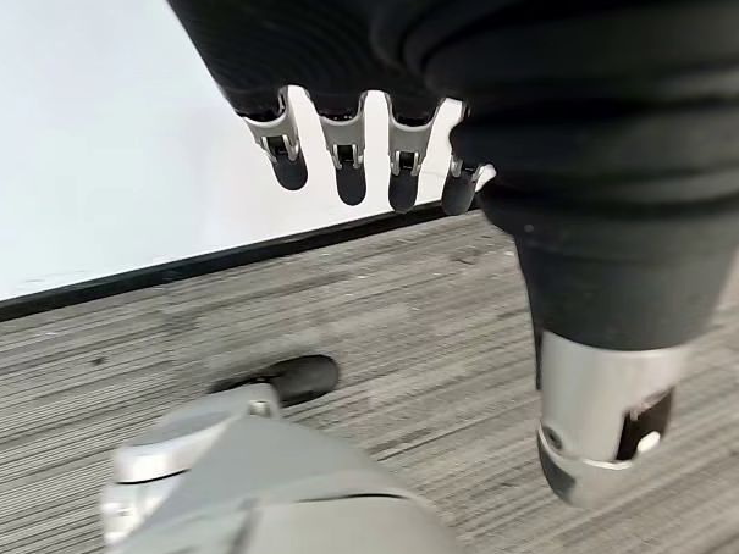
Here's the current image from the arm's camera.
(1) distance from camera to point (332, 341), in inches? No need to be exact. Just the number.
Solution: 23
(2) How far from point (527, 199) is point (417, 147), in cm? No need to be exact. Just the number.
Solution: 11
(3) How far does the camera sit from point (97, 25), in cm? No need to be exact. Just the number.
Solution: 21
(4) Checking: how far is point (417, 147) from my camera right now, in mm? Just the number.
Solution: 163
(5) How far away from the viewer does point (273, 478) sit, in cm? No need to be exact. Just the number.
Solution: 19
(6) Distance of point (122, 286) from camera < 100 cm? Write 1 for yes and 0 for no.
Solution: 1
